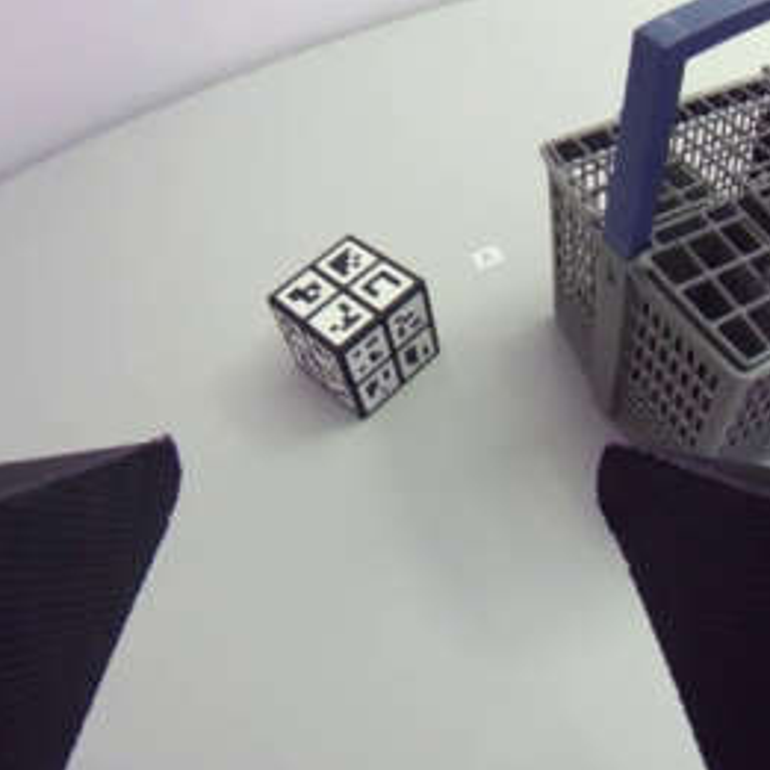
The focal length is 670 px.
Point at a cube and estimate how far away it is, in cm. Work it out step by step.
Location: (352, 299)
Edge pixels: (310, 265), (408, 379)
Apparent size = sqrt((408 - 310)^2 + (379 - 265)^2) = 150 px
Physical size ≈ 8.0 cm
Distance from the camera = focal length * physical size / apparent size = 670 * 8.0 / 150 = 35.7 cm
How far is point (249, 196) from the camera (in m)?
0.52
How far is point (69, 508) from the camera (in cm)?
7.0
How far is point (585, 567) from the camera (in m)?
0.28
